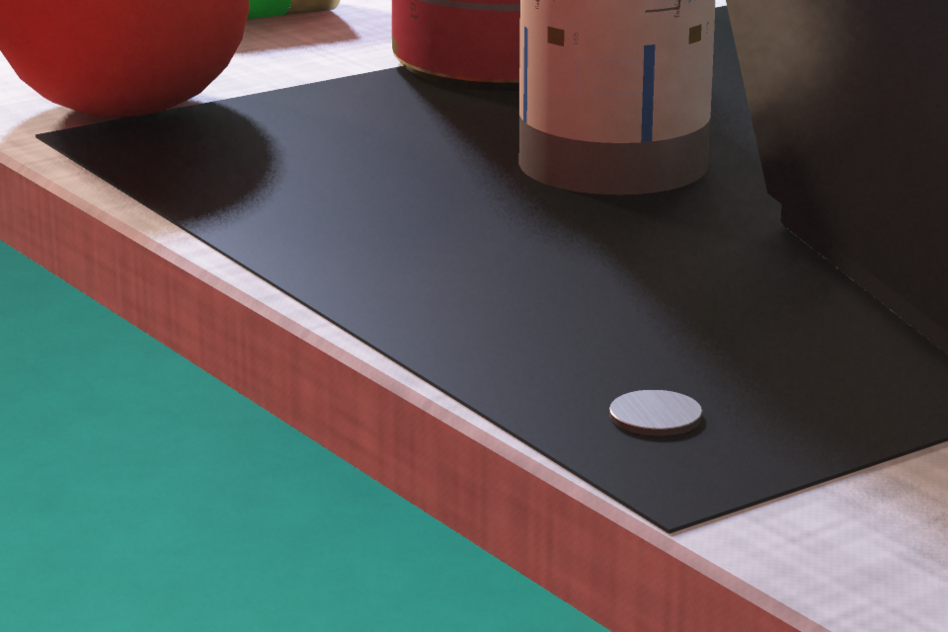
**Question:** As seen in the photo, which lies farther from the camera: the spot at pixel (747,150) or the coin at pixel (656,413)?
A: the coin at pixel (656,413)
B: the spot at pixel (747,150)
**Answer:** B

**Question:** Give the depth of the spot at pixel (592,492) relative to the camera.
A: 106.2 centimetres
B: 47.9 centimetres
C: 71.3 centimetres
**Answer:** B

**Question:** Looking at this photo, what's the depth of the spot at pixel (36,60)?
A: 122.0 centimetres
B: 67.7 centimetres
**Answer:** B

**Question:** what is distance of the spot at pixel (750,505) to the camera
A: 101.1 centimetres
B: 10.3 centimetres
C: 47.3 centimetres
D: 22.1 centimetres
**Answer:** C

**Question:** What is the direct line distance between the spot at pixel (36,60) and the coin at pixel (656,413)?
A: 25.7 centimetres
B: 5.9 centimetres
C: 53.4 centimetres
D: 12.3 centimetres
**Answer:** A

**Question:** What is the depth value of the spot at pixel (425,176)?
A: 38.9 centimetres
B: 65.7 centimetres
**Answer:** B

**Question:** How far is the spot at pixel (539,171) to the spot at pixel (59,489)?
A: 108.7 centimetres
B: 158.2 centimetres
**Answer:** B

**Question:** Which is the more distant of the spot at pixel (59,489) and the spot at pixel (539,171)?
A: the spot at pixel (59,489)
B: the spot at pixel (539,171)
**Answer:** A

